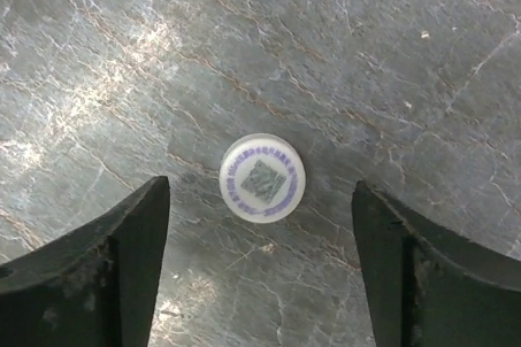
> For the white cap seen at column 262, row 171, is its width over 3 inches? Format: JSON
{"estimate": false}
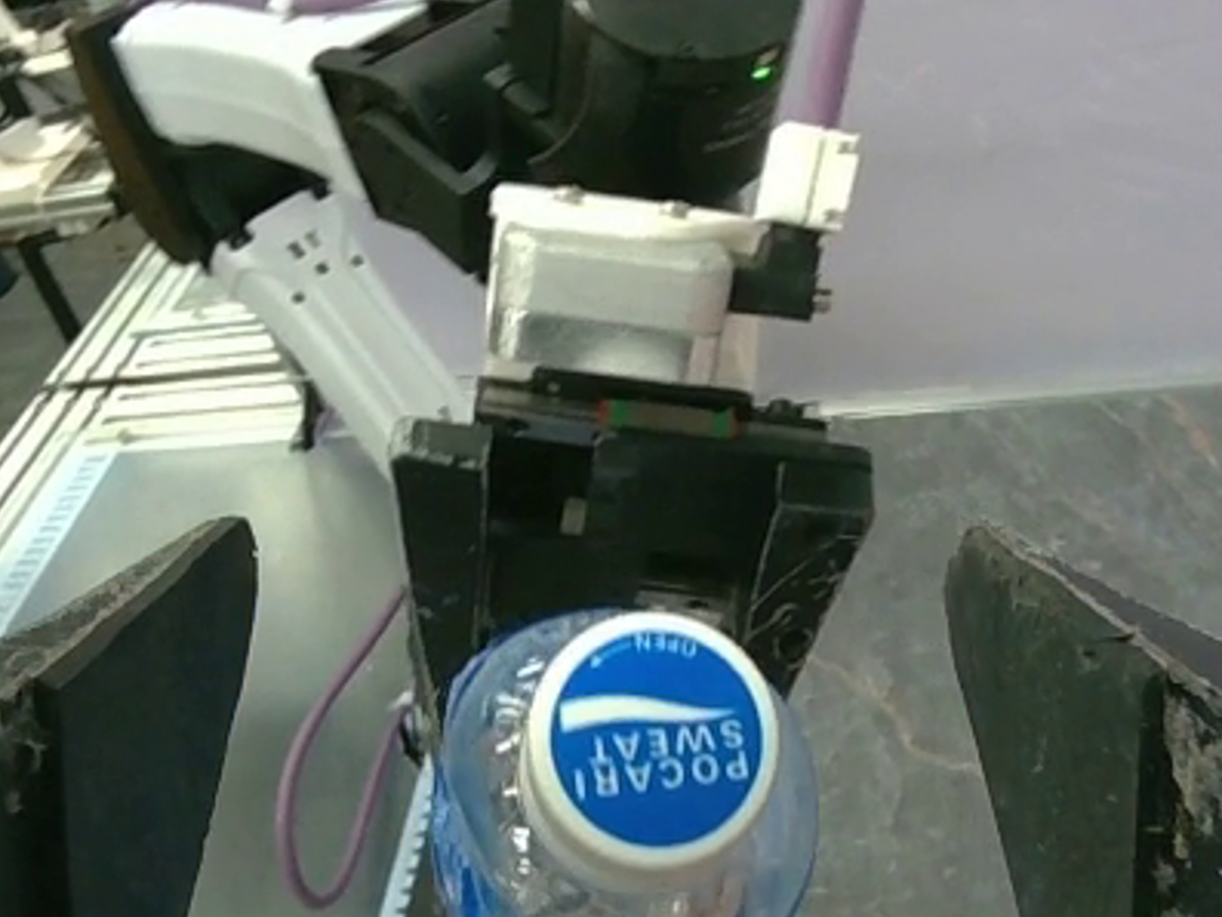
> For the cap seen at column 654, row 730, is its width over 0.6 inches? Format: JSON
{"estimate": true}
